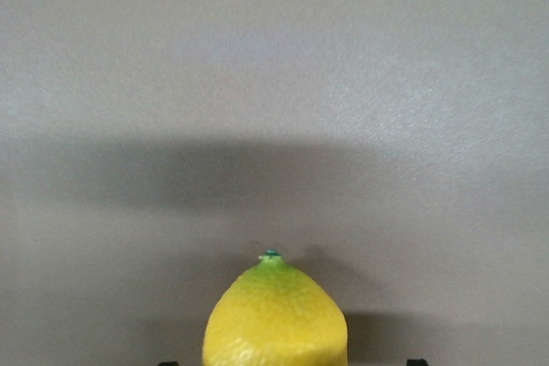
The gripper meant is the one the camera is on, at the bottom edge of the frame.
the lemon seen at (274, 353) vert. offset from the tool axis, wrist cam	up 0.023 m
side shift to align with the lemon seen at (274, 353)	left 0.004 m
